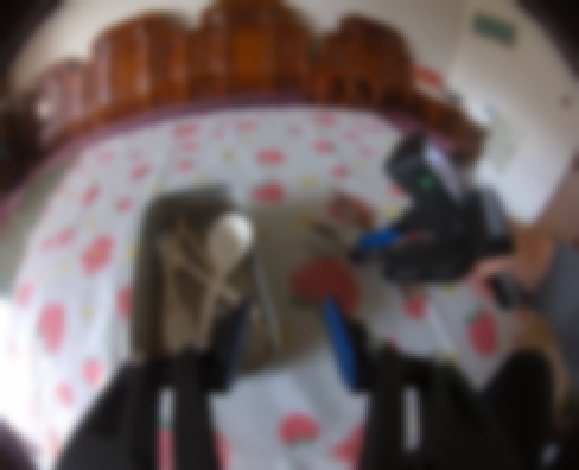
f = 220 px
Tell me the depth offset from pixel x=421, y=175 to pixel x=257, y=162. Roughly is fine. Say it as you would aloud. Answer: Twenty-five centimetres.
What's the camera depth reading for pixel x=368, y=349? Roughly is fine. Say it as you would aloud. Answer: Seven centimetres.
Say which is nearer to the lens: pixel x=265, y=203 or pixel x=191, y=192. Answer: Pixel x=191, y=192.
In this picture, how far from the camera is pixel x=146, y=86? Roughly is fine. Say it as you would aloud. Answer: Seventy-nine centimetres.
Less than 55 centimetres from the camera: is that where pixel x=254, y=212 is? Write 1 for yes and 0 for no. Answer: 1
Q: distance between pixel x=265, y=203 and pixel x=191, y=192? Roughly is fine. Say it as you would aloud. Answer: Eleven centimetres.
